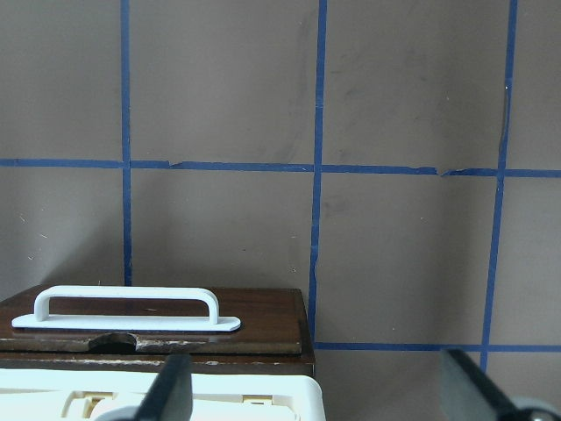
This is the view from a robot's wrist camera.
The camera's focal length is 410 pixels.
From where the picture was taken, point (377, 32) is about 50.4 centimeters away.
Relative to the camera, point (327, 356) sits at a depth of 55.1 centimeters.
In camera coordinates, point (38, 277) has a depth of 53.2 centimeters.
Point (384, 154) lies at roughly 52.1 centimeters from the camera.
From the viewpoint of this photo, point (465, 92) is 51.4 centimeters away.
